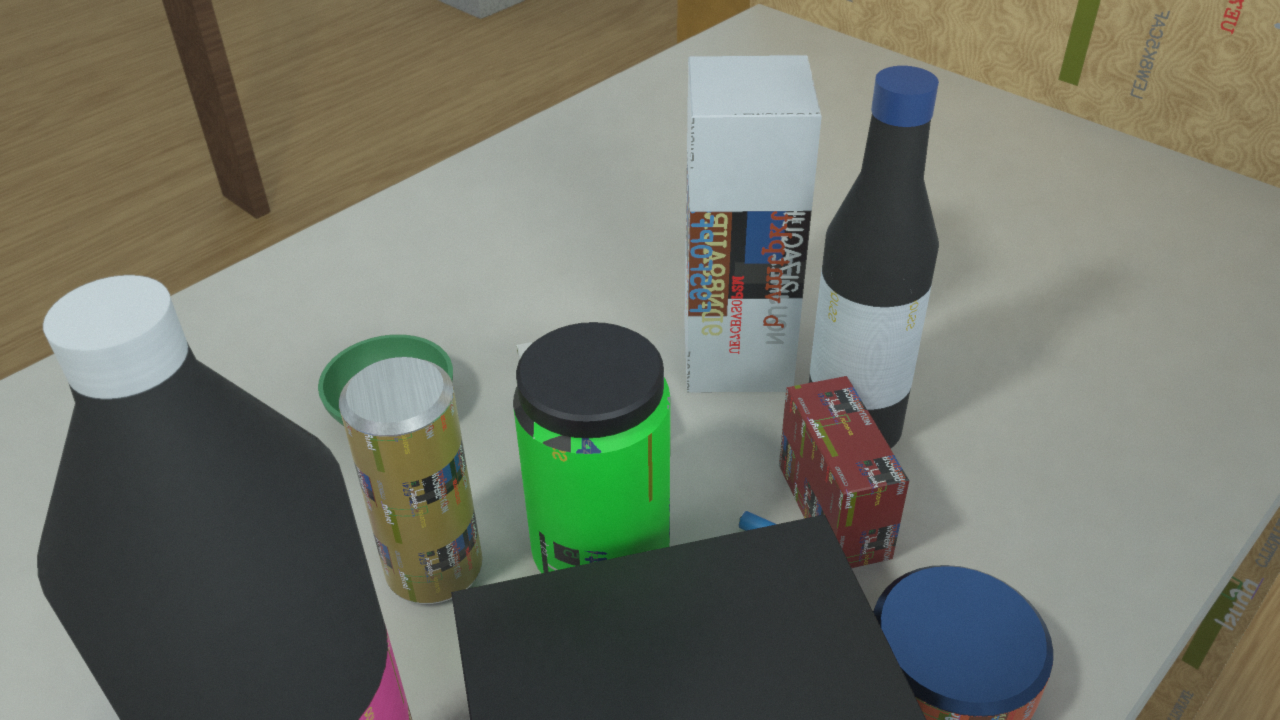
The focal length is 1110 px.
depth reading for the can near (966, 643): 52.2 centimetres
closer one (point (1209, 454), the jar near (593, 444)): the jar near (593, 444)
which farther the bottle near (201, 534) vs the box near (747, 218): the box
